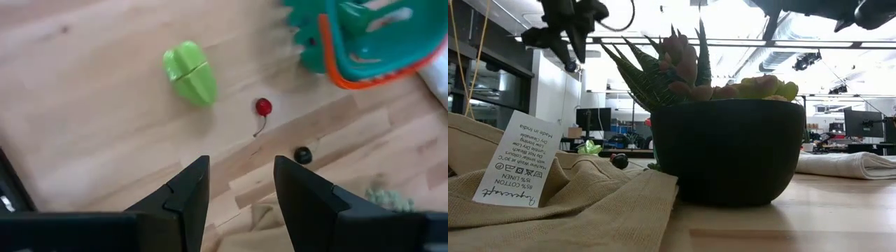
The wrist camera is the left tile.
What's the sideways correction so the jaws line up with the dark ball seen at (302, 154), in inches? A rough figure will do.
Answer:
In the left-right direction, the dark ball seen at (302, 154) is displaced from the claw by 4 in right.
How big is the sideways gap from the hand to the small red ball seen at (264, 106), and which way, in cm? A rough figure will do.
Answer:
To line the gripper up with the small red ball seen at (264, 106), it needs to move 4 cm right.
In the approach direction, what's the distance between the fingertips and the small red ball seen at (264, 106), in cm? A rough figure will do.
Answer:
The axial distance from the jaws to the small red ball seen at (264, 106) is 20 cm.
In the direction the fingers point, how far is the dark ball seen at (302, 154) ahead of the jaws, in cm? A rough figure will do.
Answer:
Counting only the direction the gripper points, the dark ball seen at (302, 154) is ahead of the jaw tips by 19 cm.
